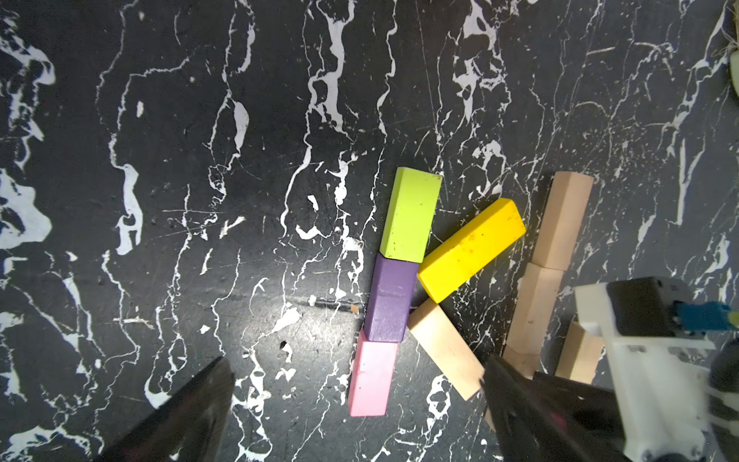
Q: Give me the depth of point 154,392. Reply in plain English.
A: Maybe 180 millimeters.
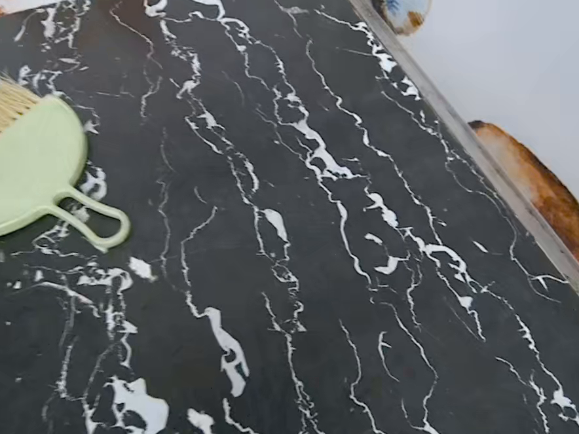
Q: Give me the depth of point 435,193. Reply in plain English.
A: Maybe 296 millimeters.
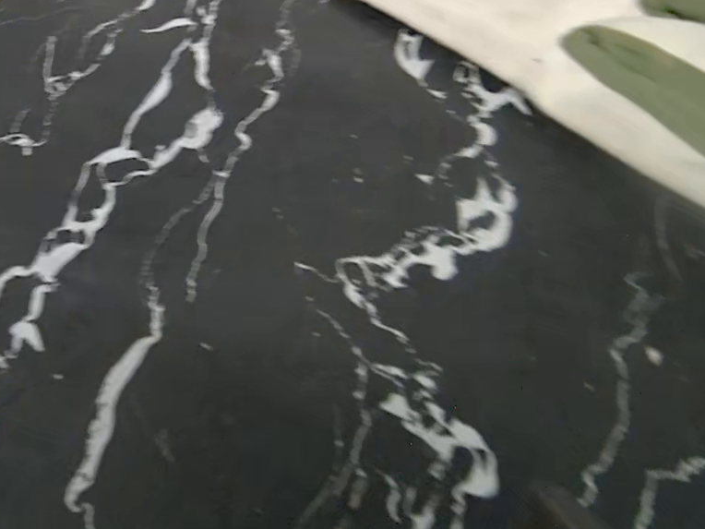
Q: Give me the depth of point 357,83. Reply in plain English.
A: Maybe 244 millimeters.
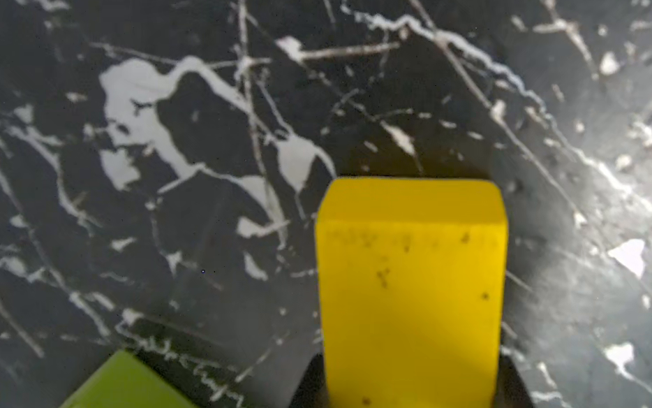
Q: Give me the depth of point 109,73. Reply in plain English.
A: Maybe 90 millimeters.
